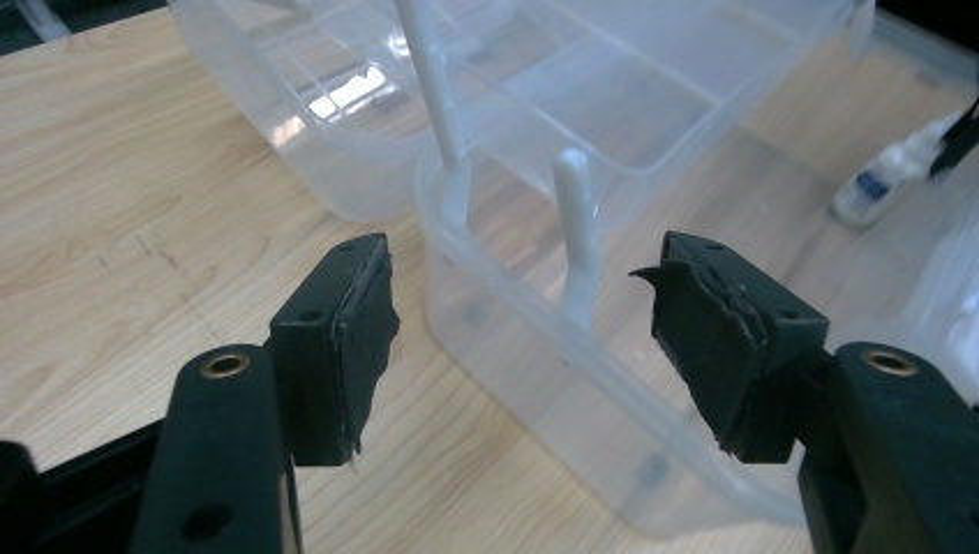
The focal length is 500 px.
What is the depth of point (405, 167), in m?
0.33
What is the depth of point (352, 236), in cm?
29.8
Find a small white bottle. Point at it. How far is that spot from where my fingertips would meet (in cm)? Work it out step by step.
Where the fingertips would meet: pixel (532, 310), depth ≈ 11.4 cm
Small white bottle: pixel (899, 167), depth ≈ 30.9 cm
Forward = object depth - fingertip depth = 30.9 - 11.4 = 19.5 cm
Right of the fingertips ≈ 24.5 cm
Down from the fingertips ≈ -7.6 cm
Total distance = √(forward² + right² + down²) = √(19.5² + 24.5² + (-7.6)²) = 32.2 cm
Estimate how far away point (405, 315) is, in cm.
27.3
